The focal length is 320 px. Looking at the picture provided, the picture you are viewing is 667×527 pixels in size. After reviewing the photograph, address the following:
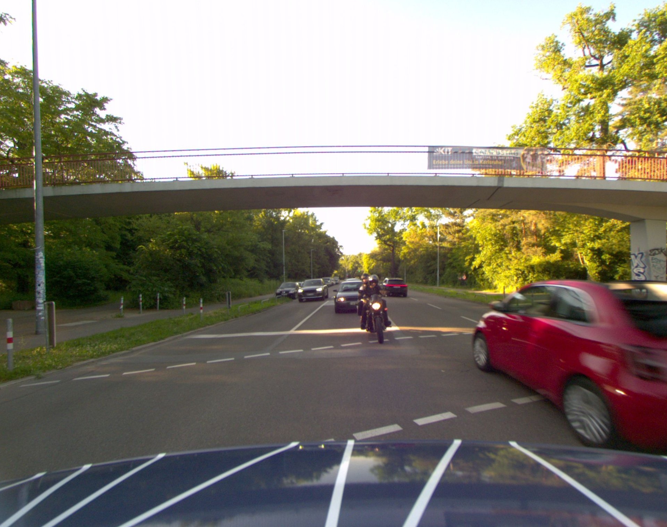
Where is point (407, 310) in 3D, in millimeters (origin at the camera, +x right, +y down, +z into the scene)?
(3664, 2297, 15212)

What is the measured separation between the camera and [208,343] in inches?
357

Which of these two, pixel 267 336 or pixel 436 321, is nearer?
pixel 267 336

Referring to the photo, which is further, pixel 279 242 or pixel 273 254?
pixel 279 242

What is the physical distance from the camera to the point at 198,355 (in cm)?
756

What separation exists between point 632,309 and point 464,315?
11473mm

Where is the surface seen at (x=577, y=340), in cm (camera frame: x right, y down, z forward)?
(239, 75, 290)

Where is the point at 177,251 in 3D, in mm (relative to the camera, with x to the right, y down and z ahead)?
(-9780, -730, 20663)

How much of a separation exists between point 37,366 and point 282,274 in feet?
130

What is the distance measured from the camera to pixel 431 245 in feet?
161

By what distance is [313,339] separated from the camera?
28.4 feet

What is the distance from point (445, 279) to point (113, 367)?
41.9 meters

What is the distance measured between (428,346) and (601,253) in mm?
23205

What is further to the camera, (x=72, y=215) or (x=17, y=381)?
(x=72, y=215)

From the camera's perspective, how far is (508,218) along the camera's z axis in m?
26.3

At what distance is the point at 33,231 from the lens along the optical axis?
33.0 feet

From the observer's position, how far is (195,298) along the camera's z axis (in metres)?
19.8

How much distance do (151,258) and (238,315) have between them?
8.78m

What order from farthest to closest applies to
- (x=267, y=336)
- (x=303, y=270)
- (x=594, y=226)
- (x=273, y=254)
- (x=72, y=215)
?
1. (x=303, y=270)
2. (x=273, y=254)
3. (x=594, y=226)
4. (x=72, y=215)
5. (x=267, y=336)

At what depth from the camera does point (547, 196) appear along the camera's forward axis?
1339cm

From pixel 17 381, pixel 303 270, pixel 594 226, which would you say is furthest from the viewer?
pixel 303 270

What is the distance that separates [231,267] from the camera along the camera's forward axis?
79.7ft

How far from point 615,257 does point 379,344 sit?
29.8 metres
